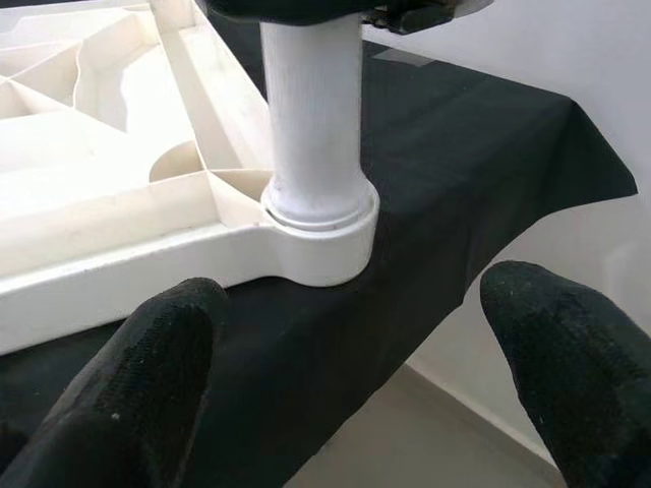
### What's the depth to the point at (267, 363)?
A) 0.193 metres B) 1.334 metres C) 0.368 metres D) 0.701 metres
A

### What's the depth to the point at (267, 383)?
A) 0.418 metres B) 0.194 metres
B

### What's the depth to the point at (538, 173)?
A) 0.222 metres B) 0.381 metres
B

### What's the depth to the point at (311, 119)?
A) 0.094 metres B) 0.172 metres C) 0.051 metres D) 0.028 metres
B

